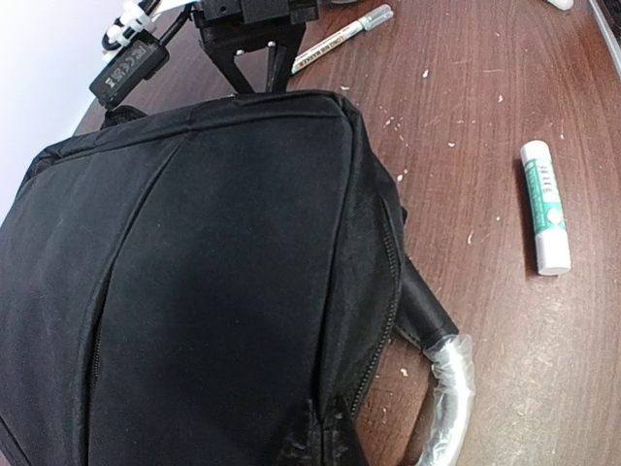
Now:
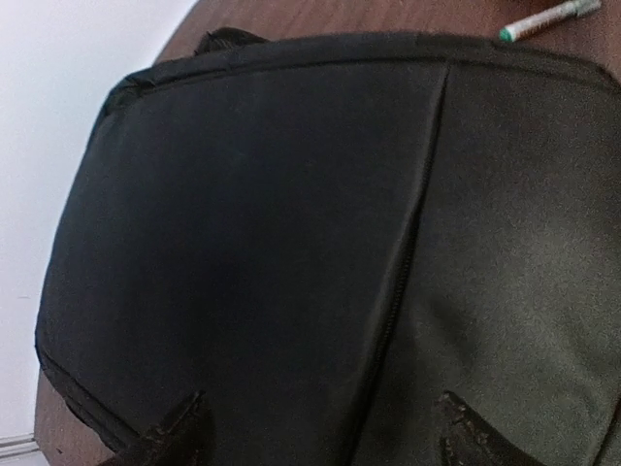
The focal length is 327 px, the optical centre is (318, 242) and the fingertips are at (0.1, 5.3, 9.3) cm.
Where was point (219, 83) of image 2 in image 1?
[80, 160]
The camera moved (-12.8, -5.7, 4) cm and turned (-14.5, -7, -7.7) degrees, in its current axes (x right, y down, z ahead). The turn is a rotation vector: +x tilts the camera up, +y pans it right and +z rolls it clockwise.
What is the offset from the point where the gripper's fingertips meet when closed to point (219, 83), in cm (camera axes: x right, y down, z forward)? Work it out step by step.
Match in image 1: (80, 160)
Lens distortion: too large to triangulate
Depth ≈ 18.5 cm
Right of the camera ≈ -6.3 cm
Down from the camera ≈ -10.1 cm
Offset = (right, down, depth) - fingertips = (-6.3, -10.1, 18.5) - (0.1, 5.3, 9.3) = (-6.4, -15.4, 9.2) cm
If I closed now, would that point be between the fingertips? no
